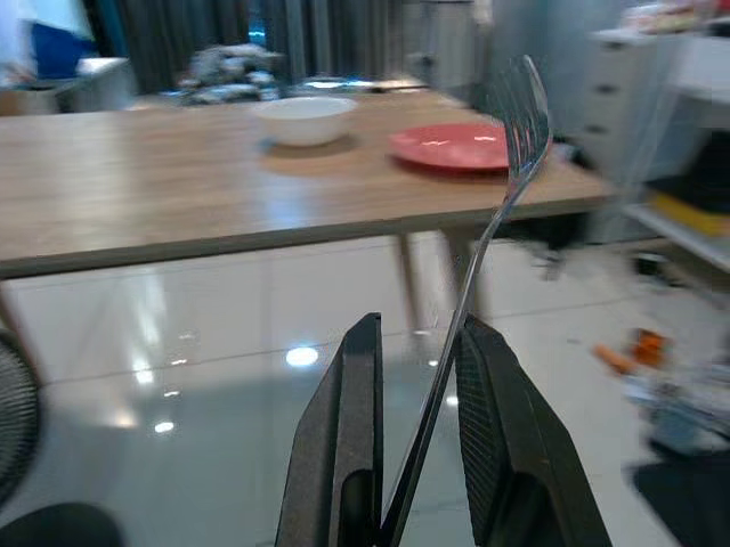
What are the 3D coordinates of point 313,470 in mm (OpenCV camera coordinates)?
(-8, 29, 66)

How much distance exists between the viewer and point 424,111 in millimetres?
797

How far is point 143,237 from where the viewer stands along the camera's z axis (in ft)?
1.332

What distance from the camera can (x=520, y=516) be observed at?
2.63 inches

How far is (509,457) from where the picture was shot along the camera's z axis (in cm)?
6.8

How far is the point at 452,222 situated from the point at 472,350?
0.362 metres

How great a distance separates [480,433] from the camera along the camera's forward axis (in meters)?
0.077

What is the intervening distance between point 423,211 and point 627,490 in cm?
78.3

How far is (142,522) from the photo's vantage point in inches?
32.93

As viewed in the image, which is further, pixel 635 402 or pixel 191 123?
pixel 635 402

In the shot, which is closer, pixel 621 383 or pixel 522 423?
pixel 522 423

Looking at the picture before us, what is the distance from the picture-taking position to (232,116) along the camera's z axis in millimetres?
830

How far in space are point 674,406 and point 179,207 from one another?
3.512 feet

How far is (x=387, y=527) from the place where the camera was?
0.281 ft

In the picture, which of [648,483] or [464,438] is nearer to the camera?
[464,438]

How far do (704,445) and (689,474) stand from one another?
0.092 meters

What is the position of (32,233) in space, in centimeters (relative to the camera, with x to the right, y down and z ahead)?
(-30.6, -3.1, 42.1)
